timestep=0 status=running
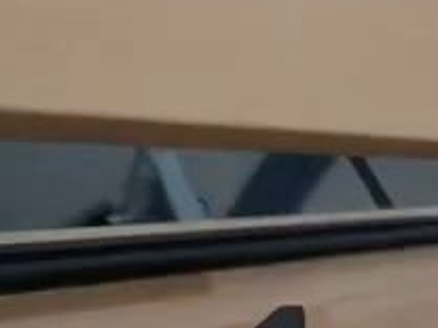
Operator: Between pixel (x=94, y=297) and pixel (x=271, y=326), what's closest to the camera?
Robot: pixel (x=271, y=326)
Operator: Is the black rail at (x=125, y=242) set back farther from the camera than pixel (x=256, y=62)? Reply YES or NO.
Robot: NO
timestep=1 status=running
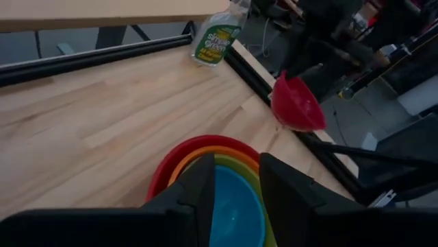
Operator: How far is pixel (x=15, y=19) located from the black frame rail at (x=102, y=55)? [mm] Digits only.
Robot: 136
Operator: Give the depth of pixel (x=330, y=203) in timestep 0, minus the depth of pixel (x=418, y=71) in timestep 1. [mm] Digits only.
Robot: -3529
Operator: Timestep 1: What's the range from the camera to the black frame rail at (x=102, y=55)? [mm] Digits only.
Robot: 455
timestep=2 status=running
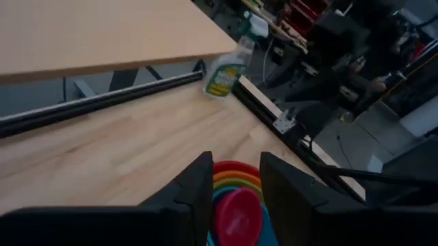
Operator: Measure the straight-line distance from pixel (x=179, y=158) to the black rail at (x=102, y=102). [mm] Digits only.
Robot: 204
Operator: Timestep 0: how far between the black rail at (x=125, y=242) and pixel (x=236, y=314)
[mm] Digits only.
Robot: 80
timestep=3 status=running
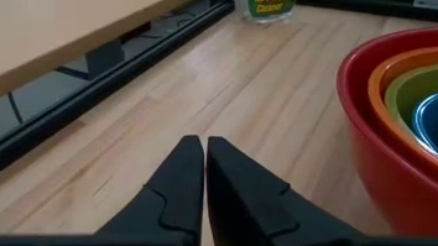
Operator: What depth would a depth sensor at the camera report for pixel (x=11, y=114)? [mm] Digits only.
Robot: 428
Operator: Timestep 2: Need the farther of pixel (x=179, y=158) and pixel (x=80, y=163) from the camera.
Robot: pixel (x=179, y=158)
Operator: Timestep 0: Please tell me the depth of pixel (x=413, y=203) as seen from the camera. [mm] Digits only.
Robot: 587
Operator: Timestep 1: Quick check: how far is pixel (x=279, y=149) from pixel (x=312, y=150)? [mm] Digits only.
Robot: 157
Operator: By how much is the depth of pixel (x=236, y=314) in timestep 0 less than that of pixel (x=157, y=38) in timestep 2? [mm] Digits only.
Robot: 281
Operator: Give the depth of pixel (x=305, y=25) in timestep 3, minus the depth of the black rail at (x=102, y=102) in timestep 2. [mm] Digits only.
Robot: 181
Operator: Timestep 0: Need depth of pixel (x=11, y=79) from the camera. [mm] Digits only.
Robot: 439
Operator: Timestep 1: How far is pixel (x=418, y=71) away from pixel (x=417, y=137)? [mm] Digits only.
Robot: 3831
